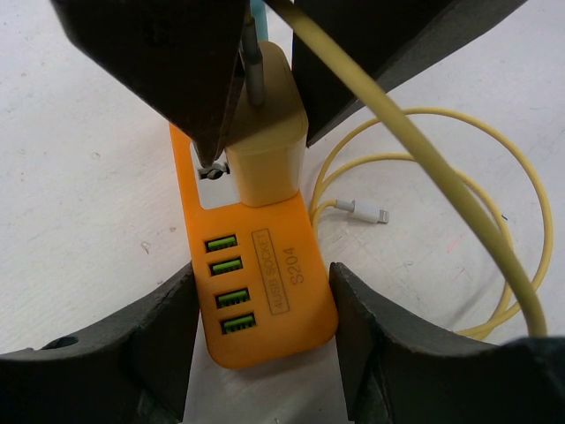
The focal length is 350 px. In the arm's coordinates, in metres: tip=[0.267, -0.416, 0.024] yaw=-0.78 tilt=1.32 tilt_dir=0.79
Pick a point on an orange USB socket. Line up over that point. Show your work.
Orange USB socket: at (305, 309)
Going straight down, the gripper lands at: (269, 271)
Gap right in the image ≈ 0.014 m
Gap up in the image ≈ -0.020 m
Image right, in the arm's axes = (cos(yaw), sin(yaw)) = (cos(-0.78), sin(-0.78)) = (0.711, -0.703)
Image up, in the arm's axes = (-sin(yaw), cos(yaw)) = (0.703, 0.711)
Move = gap right × image right + gap up × image up = 0.014 × (0.711, -0.703) + (-0.020) × (0.703, 0.711) = (-0.004, -0.024) m
Target = tip + move = (0.267, -0.416) + (-0.004, -0.024) = (0.263, -0.440) m
Length of the move = √((-0.004)² + (-0.024)²) = 0.024 m
Lined up already (within 0.02 m)? 0.024 ≥ 0.02, so no
